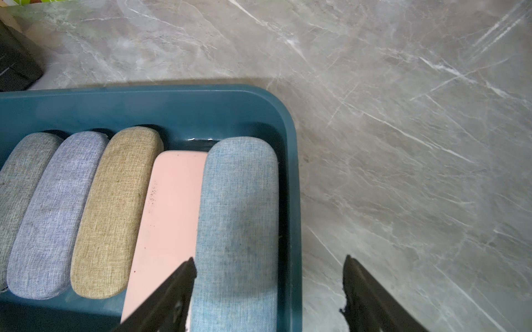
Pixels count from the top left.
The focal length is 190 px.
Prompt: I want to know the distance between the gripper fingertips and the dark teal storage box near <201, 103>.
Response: 15.1cm

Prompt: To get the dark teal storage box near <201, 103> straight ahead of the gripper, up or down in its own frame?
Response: Up

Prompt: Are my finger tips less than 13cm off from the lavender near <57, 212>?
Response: No

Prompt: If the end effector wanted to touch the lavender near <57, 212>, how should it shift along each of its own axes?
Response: 20.6cm to the left, 3.3cm down and 8.1cm forward

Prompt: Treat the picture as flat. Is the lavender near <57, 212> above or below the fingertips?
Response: Above

